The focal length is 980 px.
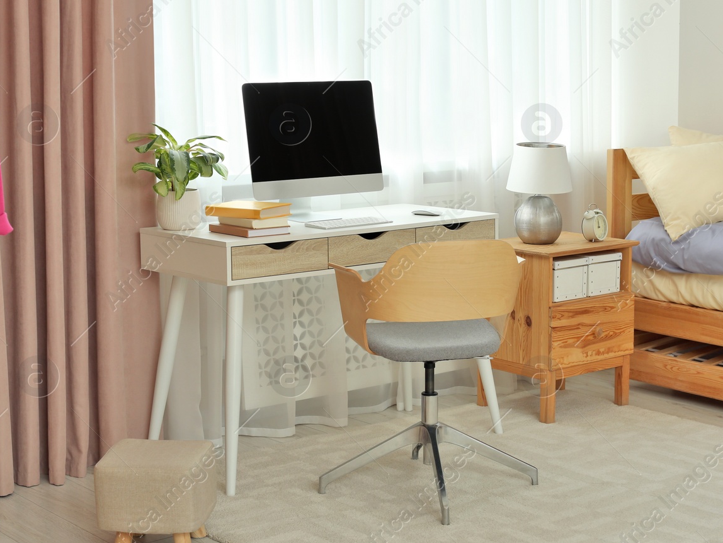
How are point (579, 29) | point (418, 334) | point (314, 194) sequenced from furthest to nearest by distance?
point (579, 29) > point (314, 194) > point (418, 334)

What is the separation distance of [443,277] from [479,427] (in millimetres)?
968

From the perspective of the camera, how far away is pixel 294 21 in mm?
3301

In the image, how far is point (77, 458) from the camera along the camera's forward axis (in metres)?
2.95

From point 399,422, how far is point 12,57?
170 centimetres

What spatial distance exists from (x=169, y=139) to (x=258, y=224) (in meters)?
0.43

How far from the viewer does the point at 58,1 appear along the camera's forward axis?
2761 millimetres

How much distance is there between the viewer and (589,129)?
161 inches

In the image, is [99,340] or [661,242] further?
[661,242]

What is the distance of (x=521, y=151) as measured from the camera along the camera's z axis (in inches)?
136

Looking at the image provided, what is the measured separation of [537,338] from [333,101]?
108 centimetres

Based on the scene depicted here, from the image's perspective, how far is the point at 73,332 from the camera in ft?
9.49

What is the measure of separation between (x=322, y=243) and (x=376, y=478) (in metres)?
0.70

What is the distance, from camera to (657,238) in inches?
141

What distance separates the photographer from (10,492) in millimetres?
2789

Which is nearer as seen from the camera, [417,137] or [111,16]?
[111,16]

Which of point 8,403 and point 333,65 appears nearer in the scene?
point 8,403

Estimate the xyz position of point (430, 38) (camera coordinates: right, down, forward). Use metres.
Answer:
(0.26, -0.86, 3.60)

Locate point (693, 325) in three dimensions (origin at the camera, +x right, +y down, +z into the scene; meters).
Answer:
(1.20, 0.19, 3.50)

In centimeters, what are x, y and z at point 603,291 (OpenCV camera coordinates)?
(87, 7, 348)

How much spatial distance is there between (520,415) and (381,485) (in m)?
0.84

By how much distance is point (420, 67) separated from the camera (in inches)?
141

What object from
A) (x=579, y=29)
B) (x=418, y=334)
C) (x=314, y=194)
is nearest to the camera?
(x=418, y=334)
